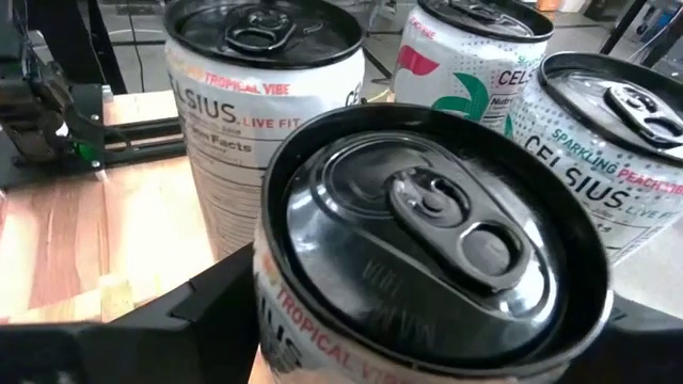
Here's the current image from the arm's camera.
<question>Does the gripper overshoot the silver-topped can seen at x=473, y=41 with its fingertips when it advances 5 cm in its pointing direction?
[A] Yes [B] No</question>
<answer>[A]</answer>
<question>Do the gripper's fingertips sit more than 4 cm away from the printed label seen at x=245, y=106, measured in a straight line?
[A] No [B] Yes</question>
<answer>[B]</answer>
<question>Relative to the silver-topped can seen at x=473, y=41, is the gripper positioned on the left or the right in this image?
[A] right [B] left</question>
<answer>[B]</answer>
